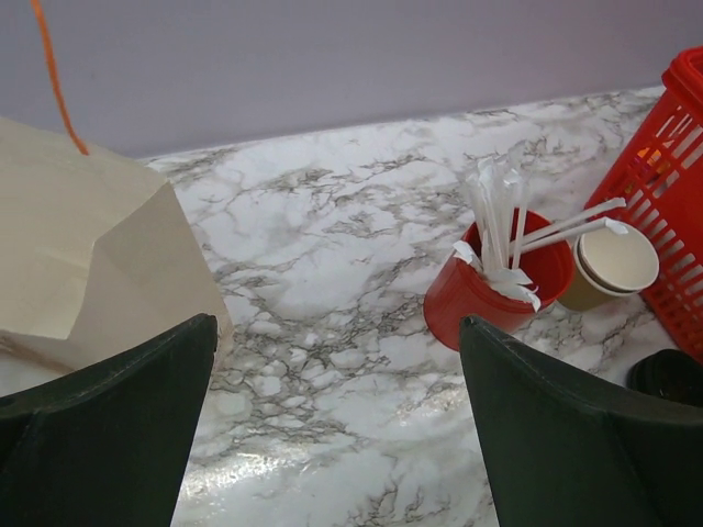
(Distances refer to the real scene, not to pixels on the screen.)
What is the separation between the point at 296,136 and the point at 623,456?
24.83 inches

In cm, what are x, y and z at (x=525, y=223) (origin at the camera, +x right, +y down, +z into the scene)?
(17.2, -4.6, 43.2)

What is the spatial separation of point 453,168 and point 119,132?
0.46 m

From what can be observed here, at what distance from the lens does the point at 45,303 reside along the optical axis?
48.3 centimetres

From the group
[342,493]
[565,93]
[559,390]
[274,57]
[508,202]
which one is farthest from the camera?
[565,93]

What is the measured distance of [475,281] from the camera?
15.35 inches

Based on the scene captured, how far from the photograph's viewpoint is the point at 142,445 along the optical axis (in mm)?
97

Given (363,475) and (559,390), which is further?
(363,475)

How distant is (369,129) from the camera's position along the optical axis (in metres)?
0.66

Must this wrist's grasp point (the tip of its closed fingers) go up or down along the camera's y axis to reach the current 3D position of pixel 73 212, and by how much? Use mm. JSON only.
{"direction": "up", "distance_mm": 64}

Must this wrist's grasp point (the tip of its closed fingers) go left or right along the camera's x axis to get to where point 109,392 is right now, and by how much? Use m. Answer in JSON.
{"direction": "left", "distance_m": 0.042}

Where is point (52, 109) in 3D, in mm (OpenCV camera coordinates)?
(-356, -188, 501)

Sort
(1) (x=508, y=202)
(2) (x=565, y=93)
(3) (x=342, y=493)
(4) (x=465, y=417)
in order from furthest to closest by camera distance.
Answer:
(2) (x=565, y=93) > (4) (x=465, y=417) > (3) (x=342, y=493) > (1) (x=508, y=202)

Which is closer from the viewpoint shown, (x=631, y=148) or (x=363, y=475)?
(x=363, y=475)

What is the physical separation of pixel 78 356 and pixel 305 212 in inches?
14.65

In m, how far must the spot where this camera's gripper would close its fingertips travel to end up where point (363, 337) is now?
0.36

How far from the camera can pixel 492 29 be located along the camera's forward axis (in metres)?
0.58

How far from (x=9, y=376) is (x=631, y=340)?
0.72 metres

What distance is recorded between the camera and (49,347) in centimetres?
23.2

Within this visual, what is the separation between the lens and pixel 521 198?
0.39 metres

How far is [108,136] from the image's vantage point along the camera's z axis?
555 millimetres

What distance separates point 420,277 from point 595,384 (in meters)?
0.47

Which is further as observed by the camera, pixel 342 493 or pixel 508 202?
pixel 342 493

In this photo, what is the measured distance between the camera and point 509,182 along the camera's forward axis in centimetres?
35.0

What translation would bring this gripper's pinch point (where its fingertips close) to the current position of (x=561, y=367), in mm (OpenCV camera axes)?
(53, 3, -53)

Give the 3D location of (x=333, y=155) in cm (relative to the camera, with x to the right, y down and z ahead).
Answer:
(-3.1, -16.5, 62.7)

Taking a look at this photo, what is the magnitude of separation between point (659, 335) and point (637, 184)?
19.7 centimetres
